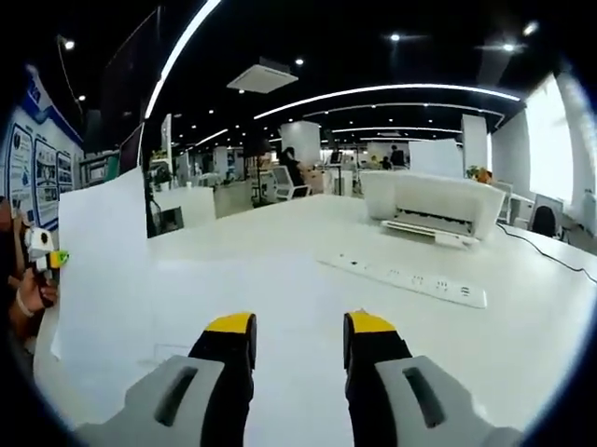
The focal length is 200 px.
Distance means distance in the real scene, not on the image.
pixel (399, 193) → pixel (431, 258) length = 0.243 m.
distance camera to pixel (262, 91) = 3.079 m.
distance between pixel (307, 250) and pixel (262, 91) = 3.836 m.
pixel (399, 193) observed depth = 0.500 m.
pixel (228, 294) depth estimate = 0.251 m.
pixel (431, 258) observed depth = 0.316 m.
